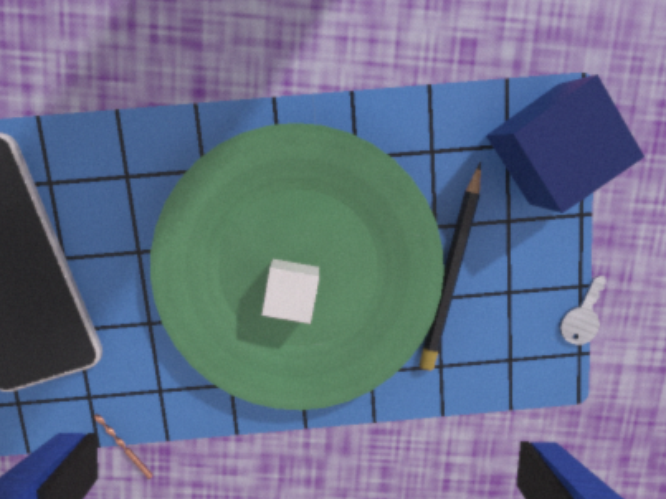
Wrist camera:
- sensor-to-drill bit at pixel (x=128, y=450) distance: 391 mm
- claw alignment to the phone at pixel (x=0, y=260): Left 184 mm and up 13 mm
- which closer to hand, the block at pixel (x=566, y=144) or the key at pixel (x=582, y=316): The block
